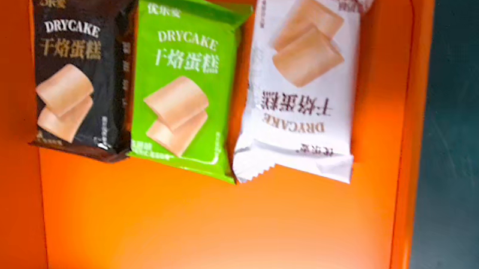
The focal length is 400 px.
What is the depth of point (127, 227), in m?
0.21
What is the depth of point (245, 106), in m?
0.18
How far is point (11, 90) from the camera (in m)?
0.19
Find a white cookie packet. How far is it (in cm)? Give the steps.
Location: (311, 9)
Opposite edges: (249, 69), (356, 77)
Span in the image = sqrt((356 - 249)**2 + (77 - 69)**2) = 107 px
True span ~ 4.6 cm
Depth = focal length * true span / span in the image = 400 * 4.6 / 107 = 17.2 cm
